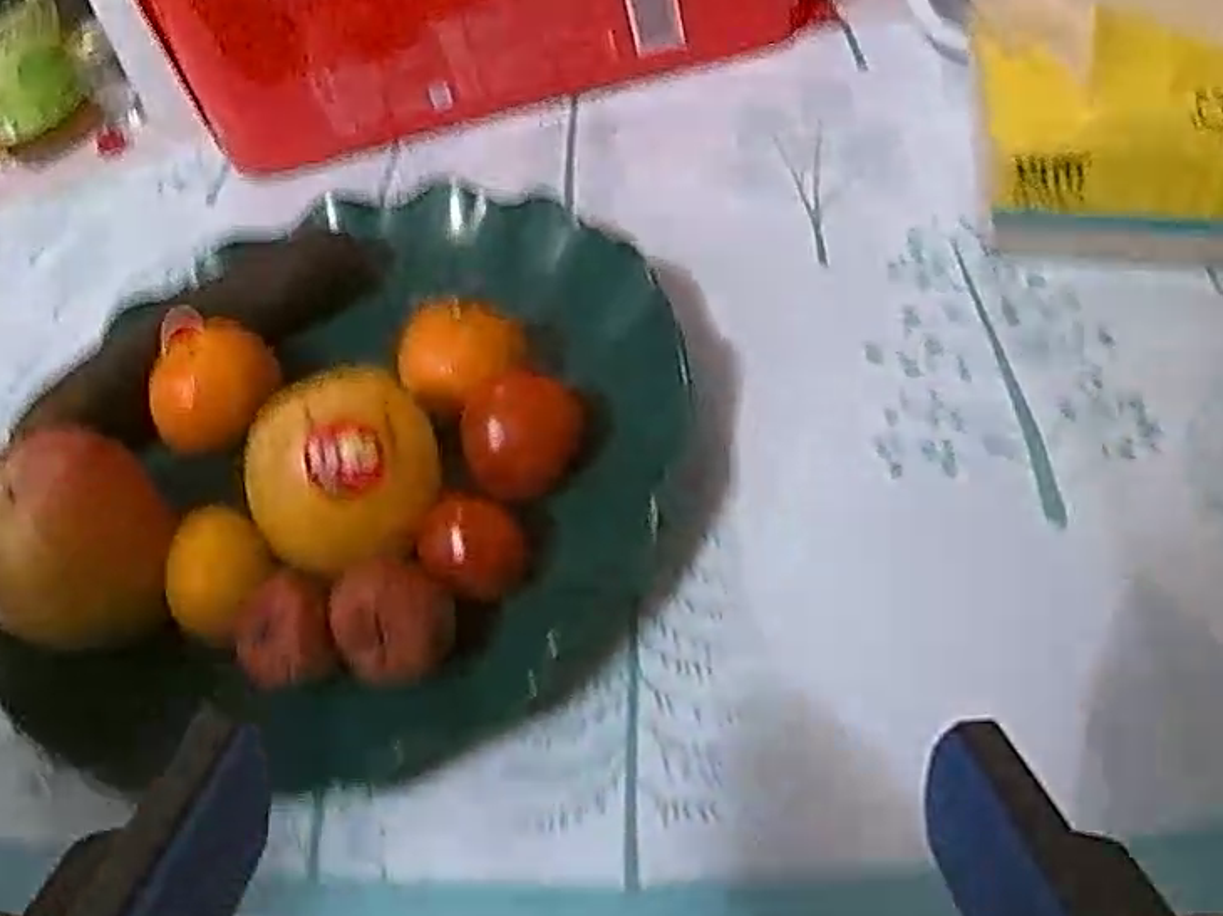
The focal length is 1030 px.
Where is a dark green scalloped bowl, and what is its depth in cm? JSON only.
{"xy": [597, 320], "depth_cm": 32.5}
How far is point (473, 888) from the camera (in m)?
0.226
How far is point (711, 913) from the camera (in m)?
0.211
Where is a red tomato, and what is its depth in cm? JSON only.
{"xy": [523, 432], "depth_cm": 28.0}
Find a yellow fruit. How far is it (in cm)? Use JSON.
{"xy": [345, 471], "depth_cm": 25.2}
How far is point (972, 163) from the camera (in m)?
0.362
